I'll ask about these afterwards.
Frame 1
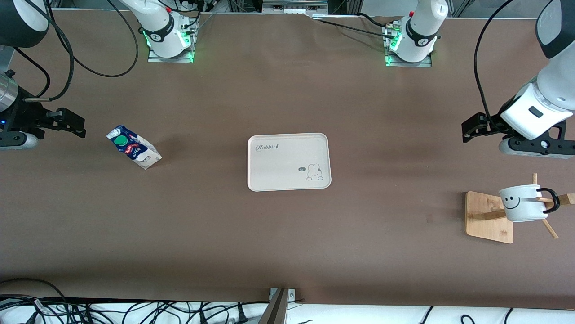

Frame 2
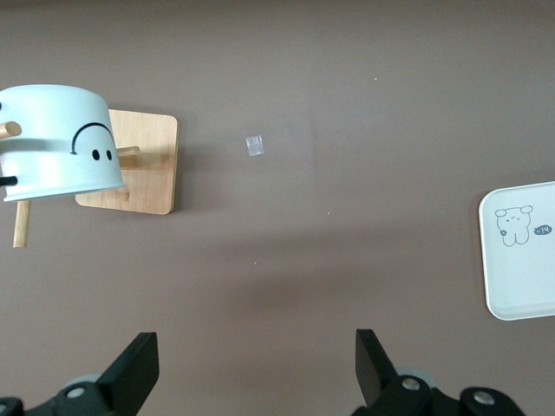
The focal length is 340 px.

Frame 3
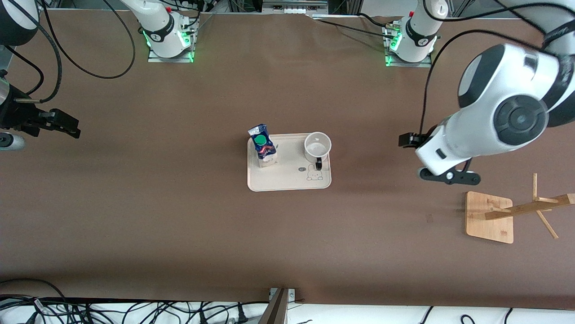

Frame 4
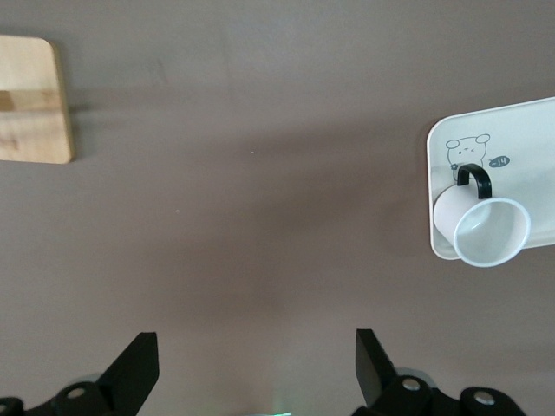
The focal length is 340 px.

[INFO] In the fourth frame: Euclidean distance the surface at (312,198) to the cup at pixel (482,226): 25.8 centimeters
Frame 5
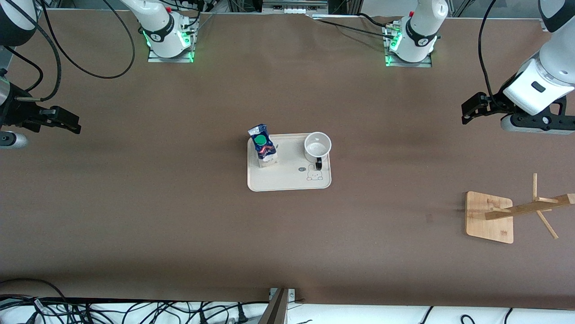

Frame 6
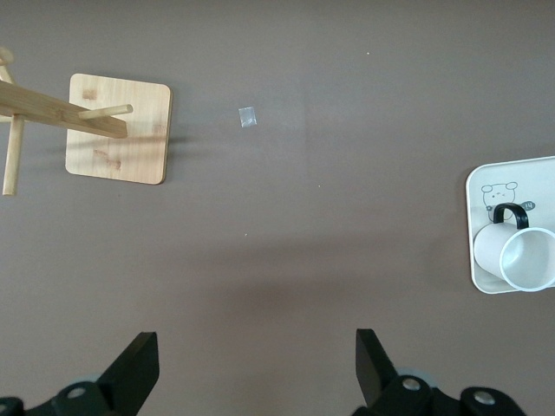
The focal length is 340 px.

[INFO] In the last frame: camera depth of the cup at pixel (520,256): 56.4 centimeters
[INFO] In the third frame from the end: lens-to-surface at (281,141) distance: 46.6 centimeters
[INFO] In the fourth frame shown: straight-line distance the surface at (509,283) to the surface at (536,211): 12.6 centimeters
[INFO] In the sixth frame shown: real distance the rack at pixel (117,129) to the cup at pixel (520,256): 69.3 centimeters
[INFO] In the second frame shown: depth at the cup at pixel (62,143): 26.9 centimeters
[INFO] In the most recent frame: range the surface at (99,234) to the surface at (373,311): 48.8 centimeters
